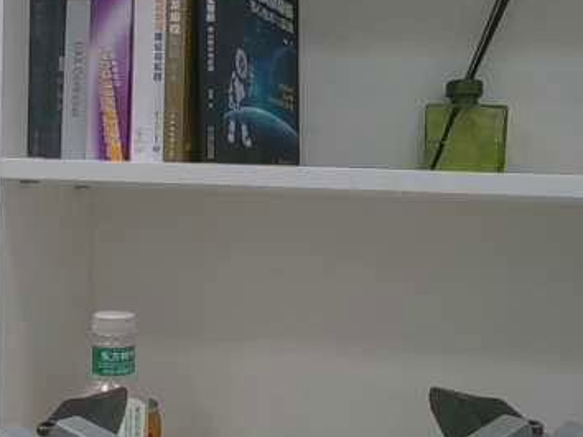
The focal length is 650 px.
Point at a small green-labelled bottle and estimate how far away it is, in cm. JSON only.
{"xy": [465, 131], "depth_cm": 72.7}
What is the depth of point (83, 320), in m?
0.804
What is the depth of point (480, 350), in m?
0.775
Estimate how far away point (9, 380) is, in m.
0.616
